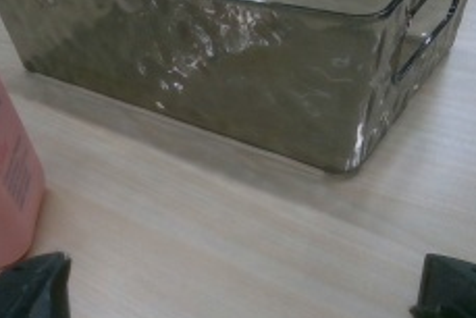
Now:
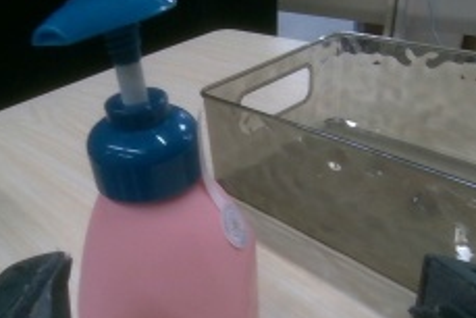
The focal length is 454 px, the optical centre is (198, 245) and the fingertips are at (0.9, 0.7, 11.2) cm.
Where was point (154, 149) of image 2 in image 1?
out of view
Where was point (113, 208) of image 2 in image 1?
out of view
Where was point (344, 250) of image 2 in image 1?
[140, 103]
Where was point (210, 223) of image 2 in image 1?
out of view
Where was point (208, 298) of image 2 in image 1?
out of view
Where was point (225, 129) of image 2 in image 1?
out of view
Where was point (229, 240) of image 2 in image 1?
out of view
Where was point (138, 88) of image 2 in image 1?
out of view
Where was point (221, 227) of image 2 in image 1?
out of view
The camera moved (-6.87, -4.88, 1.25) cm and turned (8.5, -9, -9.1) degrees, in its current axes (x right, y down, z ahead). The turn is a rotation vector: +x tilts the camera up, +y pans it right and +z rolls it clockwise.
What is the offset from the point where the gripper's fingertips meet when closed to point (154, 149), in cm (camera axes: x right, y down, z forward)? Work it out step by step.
In image 1: out of view, so can't triangulate
Depth by eye ≈ 13.7 cm
Right of the camera = (x - centre x) · depth / focal length = (154 - 198) · 13.7 / 454 = -1.3 cm
Down from the camera = (y - centre y) · depth / focal length = (149 - 245) · 13.7 / 454 = -2.9 cm
Offset = (right, down, depth) - fingertips = (-1.3, -2.9, 13.7) - (0.9, 0.7, 11.2) = (-2.2, -3.6, 2.5) cm
Between the fingers? no
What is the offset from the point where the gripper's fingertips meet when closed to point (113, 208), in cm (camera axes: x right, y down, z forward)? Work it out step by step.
In image 1: out of view, so can't triangulate
Depth by eye ≈ 15.1 cm
Right of the camera = (x - centre x) · depth / focal length = (113 - 198) · 15.1 / 454 = -2.8 cm
Down from the camera = (y - centre y) · depth / focal length = (208 - 245) · 15.1 / 454 = -1.2 cm
Offset = (right, down, depth) - fingertips = (-2.8, -1.2, 15.1) - (0.9, 0.7, 11.2) = (-3.7, -1.9, 3.9) cm
Between the fingers? no
